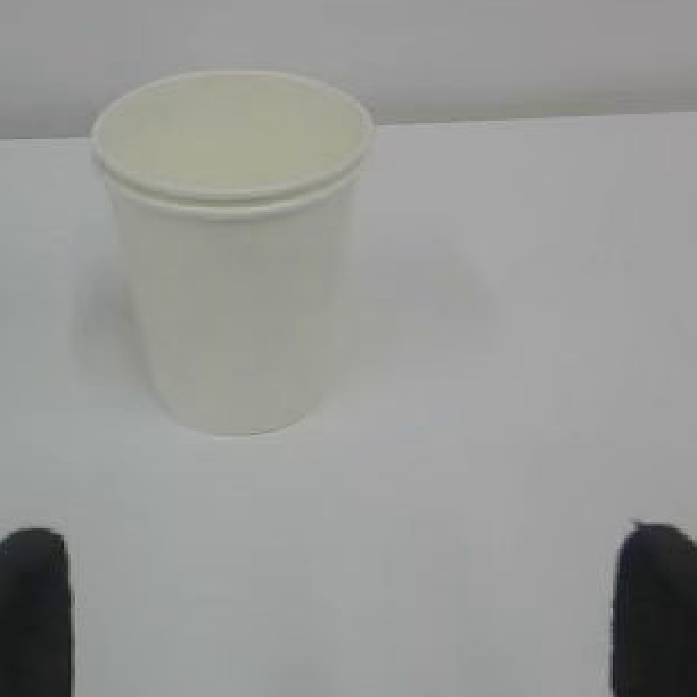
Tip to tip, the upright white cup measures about 0.101 metres.
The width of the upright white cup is 0.059 metres.
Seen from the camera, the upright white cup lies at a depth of 0.276 metres.
